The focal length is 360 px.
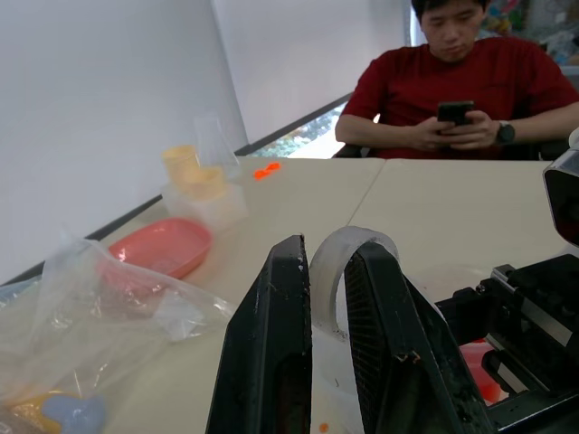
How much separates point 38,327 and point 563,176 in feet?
1.385

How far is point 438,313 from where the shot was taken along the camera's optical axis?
0.068 meters

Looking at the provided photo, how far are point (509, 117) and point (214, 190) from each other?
88.0 cm

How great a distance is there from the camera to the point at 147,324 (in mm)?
352

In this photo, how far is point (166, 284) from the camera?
360mm

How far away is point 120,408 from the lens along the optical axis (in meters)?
0.308

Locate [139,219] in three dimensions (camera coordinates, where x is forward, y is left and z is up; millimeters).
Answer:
(606, 252, -3)

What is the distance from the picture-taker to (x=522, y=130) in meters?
0.866

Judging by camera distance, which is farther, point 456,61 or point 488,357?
point 456,61

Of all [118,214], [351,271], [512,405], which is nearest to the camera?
[351,271]

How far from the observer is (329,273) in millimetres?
89

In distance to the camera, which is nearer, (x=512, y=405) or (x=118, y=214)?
(x=512, y=405)

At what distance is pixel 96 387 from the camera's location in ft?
0.968

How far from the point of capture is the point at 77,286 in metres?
0.373

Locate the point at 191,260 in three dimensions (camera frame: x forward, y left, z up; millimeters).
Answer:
(437, 118, -53)

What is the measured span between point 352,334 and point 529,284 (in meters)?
0.090

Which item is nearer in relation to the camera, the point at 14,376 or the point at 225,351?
the point at 225,351

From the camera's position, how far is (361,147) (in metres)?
1.053

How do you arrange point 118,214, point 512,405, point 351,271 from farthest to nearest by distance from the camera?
point 118,214 > point 512,405 > point 351,271

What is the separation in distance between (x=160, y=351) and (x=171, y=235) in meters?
0.196

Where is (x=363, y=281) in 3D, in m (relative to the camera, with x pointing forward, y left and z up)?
(0.075, -0.016, -0.013)

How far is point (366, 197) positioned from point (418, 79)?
626 mm

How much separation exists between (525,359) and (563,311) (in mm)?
26
